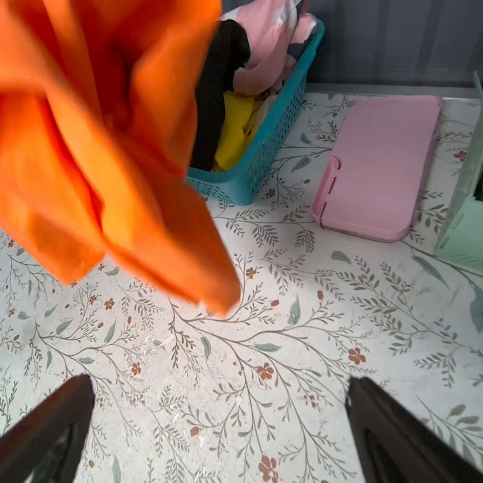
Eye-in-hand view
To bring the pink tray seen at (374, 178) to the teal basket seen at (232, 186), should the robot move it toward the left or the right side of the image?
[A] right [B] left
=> B
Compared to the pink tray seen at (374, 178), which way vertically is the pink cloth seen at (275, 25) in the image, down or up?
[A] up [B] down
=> A
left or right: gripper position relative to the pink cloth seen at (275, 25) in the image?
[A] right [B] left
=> B
